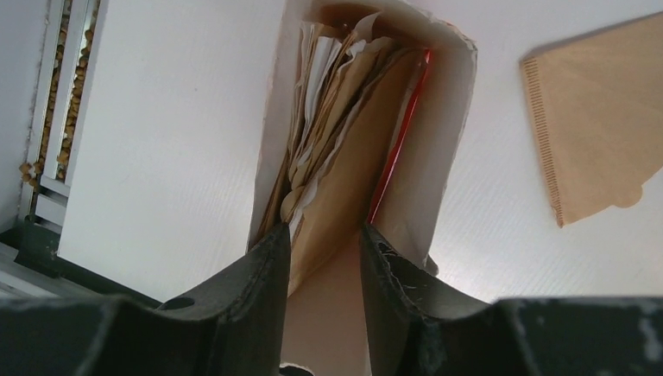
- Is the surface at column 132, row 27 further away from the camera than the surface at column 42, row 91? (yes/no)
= No.
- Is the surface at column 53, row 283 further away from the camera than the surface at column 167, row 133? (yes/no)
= Yes.
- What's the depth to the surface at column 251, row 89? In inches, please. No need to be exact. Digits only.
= 9
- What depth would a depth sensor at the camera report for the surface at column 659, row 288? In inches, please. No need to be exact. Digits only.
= 10
